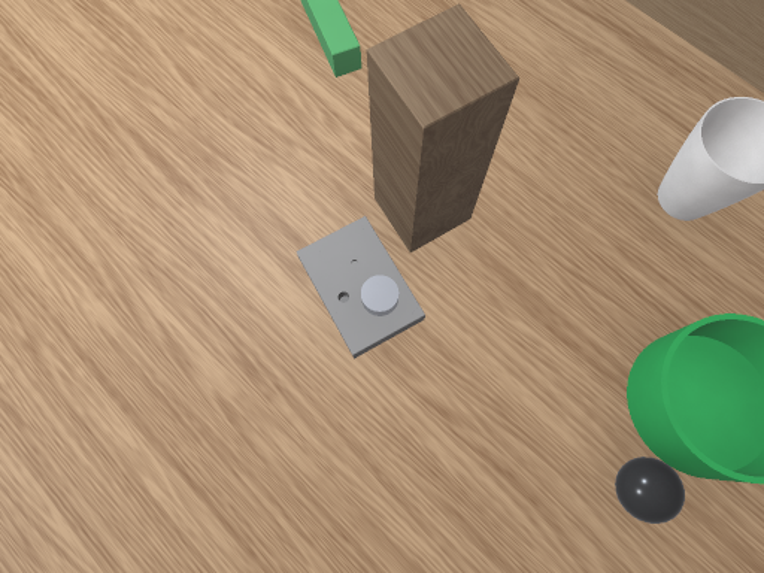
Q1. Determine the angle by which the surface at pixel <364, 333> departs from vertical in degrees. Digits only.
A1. 90

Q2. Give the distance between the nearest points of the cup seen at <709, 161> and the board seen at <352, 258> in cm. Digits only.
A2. 21.9

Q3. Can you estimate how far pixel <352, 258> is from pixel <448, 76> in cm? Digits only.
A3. 17.7

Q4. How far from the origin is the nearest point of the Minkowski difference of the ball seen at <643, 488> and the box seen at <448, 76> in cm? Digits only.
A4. 21.7

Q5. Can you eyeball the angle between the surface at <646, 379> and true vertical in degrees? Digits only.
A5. 1

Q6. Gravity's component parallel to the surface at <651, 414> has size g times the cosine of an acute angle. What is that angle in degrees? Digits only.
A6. 1

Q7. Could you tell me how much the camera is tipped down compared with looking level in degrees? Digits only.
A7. 73

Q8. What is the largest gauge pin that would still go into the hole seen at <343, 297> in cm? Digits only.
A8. 0.9

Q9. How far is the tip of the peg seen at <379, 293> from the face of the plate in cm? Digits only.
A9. 1.4

